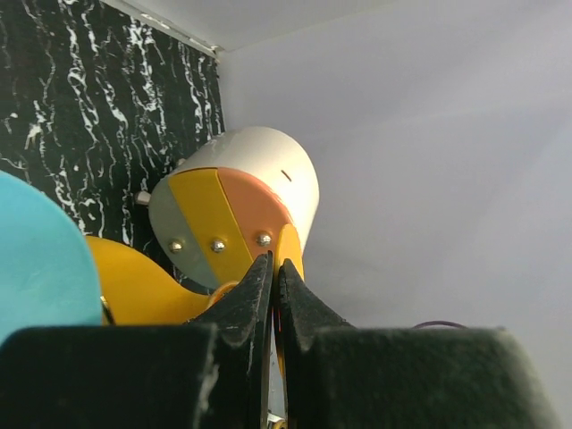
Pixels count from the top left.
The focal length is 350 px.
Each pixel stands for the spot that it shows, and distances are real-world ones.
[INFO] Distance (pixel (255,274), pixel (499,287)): 71 cm
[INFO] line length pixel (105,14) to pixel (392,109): 54 cm
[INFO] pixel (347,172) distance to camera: 77 cm
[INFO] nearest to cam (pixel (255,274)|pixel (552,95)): pixel (255,274)
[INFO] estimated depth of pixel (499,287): 67 cm
